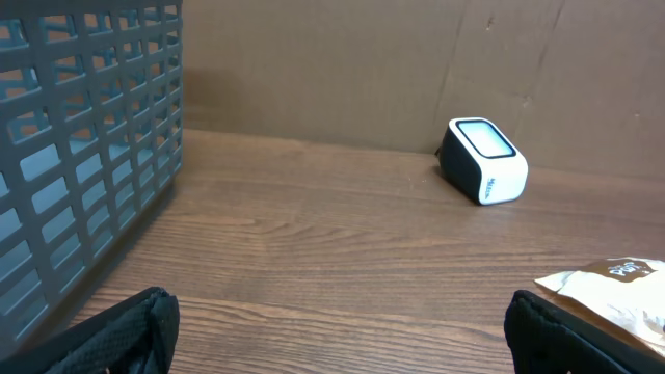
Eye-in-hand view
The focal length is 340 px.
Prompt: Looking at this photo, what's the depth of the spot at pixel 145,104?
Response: Roughly 29.7 centimetres.

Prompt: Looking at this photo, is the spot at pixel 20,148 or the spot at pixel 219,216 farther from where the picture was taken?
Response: The spot at pixel 219,216.

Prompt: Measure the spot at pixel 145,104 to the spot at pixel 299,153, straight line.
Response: Roughly 29.7 centimetres.

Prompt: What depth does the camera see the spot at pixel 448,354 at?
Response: Roughly 27.1 centimetres.

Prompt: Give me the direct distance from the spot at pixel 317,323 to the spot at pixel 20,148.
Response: Roughly 23.1 centimetres.

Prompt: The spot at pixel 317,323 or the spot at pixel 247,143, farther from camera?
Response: The spot at pixel 247,143.

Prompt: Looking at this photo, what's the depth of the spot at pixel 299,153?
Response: Roughly 57.4 centimetres.

